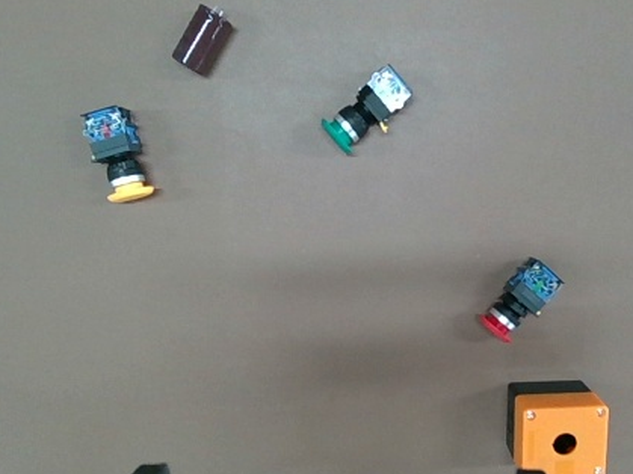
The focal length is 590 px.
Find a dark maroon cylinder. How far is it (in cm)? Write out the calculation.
Pixel: (209, 30)
Edges: (188, 66), (219, 11)
Span in pixels = √((219 - 188)² + (66 - 11)²) = 63 px
Real span ≈ 5.3 cm
Depth = focal length · real span / span in pixels = 590 · 5.3 / 63 = 49.6 cm
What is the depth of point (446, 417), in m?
0.58
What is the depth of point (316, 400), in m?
0.58
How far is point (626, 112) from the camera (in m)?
0.53
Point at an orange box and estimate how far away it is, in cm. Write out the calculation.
Pixel: (558, 423)
Edges: (508, 430), (608, 430)
Span in pixels = 608 - 508 = 100 px
Real span ≈ 8.9 cm
Depth = focal length · real span / span in pixels = 590 · 8.9 / 100 = 52.5 cm
